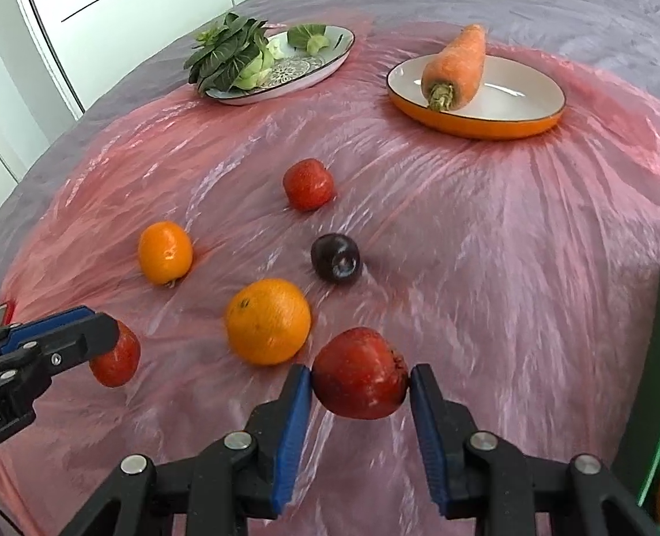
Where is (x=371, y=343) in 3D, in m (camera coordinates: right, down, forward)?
(0.013, 0.025, 0.114)

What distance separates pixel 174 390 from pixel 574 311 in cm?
21.8

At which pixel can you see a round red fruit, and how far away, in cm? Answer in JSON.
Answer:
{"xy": [360, 357], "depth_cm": 11.1}

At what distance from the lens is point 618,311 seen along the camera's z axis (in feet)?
0.47

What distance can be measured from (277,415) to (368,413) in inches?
1.34

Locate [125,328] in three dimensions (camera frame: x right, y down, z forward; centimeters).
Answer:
(-9.9, 2.8, 14.9)

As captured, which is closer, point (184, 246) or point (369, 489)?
point (369, 489)

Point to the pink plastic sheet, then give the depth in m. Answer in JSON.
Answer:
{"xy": [486, 252], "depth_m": 0.180}

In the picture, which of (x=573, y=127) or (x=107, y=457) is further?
(x=573, y=127)

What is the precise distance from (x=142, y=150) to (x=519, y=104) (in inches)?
14.27

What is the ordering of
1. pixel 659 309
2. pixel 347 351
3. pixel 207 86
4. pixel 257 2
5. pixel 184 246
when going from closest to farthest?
pixel 347 351 → pixel 659 309 → pixel 184 246 → pixel 207 86 → pixel 257 2

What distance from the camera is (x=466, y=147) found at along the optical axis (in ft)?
0.80

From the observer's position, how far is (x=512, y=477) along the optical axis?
0.192ft

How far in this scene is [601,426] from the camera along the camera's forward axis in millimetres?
117

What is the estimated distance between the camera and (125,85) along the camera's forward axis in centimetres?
50.3

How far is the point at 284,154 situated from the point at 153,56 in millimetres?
566

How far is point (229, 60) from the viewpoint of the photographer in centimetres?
33.3

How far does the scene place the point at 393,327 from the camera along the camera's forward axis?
0.556ft

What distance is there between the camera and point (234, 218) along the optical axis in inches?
9.43
